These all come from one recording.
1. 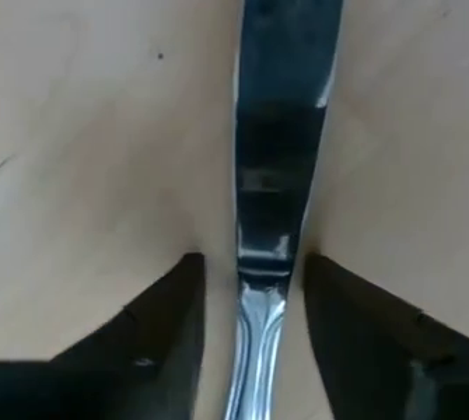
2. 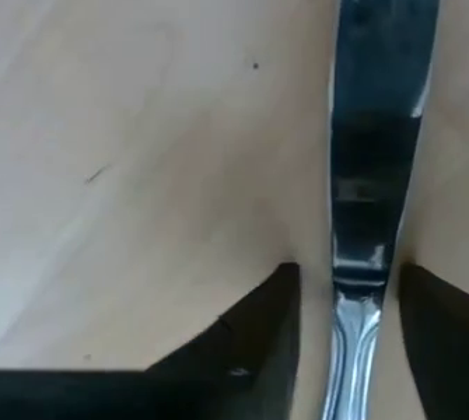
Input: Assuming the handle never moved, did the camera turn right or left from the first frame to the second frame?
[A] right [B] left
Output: [B]
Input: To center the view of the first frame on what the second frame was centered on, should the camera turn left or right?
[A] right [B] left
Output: [B]
